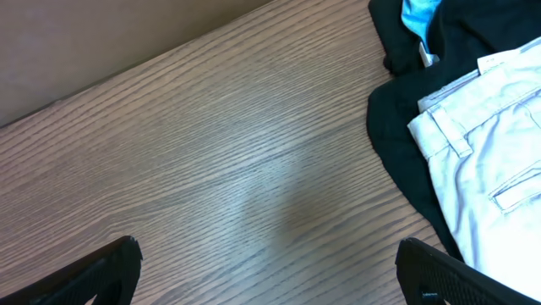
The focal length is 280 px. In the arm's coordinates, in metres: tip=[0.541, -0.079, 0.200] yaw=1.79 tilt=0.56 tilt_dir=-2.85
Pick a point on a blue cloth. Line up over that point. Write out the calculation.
Blue cloth: pixel (418, 13)
Spot straight below the gripper: (276, 207)
Offset right in the picture ≈ 0.147 m
Offset up in the picture ≈ 0.200 m
Picture right, in the arm's axes = (cos(yaw), sin(yaw)) = (cos(1.79), sin(1.79)) = (-0.217, 0.976)
Picture up, in the arm's axes = (-sin(yaw), cos(yaw)) = (-0.976, -0.217)
Move = offset right × picture right + offset up × picture up = 0.147 × (-0.217, 0.976) + 0.200 × (-0.976, -0.217) = (-0.227, 0.100) m
Target = tip + move = (0.541, -0.079) + (-0.227, 0.100) = (0.314, 0.021) m
Distance to move = √((-0.227)² + 0.100²) = 0.248 m
Lined up before the move (within 0.02 m)? 0.248 ≥ 0.02, so no
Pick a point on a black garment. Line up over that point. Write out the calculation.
Black garment: pixel (397, 135)
Spot straight below the gripper: (276, 207)
Offset right in the picture ≈ 0.127 m
Offset up in the picture ≈ 0.075 m
Picture right, in the arm's axes = (cos(yaw), sin(yaw)) = (cos(1.79), sin(1.79)) = (-0.217, 0.976)
Picture up, in the arm's axes = (-sin(yaw), cos(yaw)) = (-0.976, -0.217)
Move = offset right × picture right + offset up × picture up = 0.127 × (-0.217, 0.976) + 0.075 × (-0.976, -0.217) = (-0.101, 0.108) m
Target = tip + move = (0.541, -0.079) + (-0.101, 0.108) = (0.440, 0.029) m
Distance to move = √((-0.101)² + 0.108²) = 0.148 m
Lined up before the move (within 0.02 m)? 0.148 ≥ 0.02, so no
